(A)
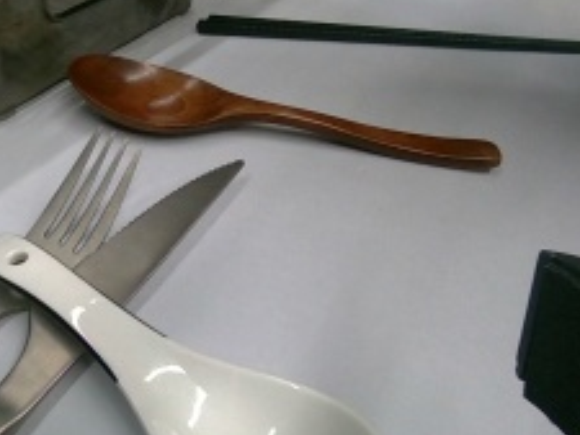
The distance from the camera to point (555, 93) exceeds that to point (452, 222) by 0.10 m.
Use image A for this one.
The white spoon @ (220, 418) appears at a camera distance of 0.14 m.
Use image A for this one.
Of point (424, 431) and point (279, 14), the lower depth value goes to point (424, 431).
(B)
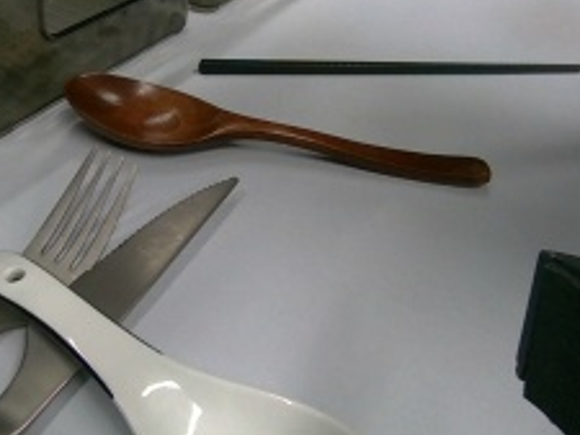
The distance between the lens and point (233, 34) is 0.32 m.
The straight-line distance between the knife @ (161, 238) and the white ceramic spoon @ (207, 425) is 0.07 m.
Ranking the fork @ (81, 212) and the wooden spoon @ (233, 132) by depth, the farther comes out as the wooden spoon.
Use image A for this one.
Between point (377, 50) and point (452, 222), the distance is 0.13 m.
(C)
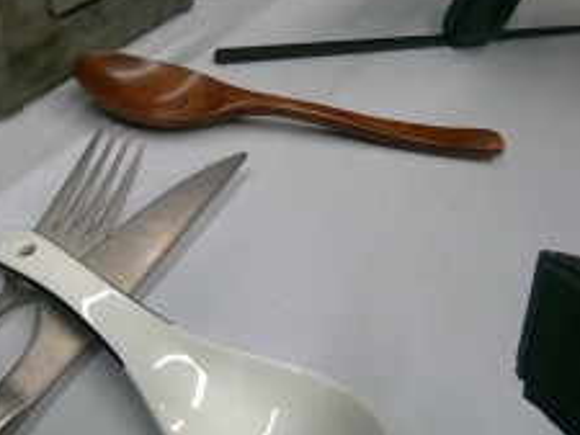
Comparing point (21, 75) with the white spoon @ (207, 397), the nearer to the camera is the white spoon @ (207, 397).
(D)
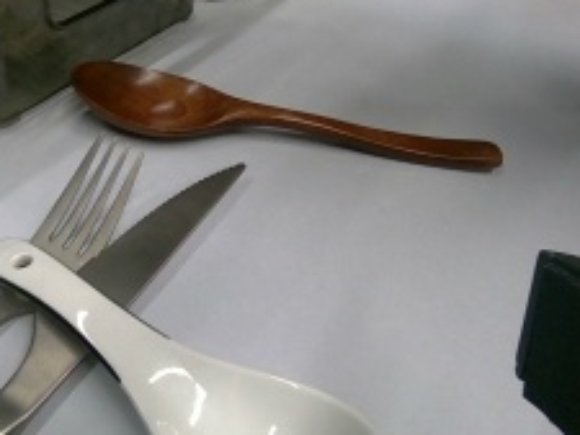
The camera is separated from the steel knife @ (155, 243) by 0.18 m.
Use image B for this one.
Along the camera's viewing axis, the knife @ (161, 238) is 0.19 m out.
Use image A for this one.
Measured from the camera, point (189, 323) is 0.16 m away.
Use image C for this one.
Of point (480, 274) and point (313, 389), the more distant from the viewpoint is point (480, 274).
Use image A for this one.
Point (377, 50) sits 0.32 m from the camera.
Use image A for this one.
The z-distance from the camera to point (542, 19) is 0.39 m.
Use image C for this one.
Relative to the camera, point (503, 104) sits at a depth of 0.29 m.
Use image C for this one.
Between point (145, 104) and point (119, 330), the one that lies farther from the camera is point (145, 104).
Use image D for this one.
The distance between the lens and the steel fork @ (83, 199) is 0.19 m.
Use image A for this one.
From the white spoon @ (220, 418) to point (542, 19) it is 0.36 m.
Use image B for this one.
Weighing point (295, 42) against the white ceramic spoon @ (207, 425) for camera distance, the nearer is the white ceramic spoon @ (207, 425).
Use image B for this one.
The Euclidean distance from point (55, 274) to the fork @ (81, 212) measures 0.03 m.
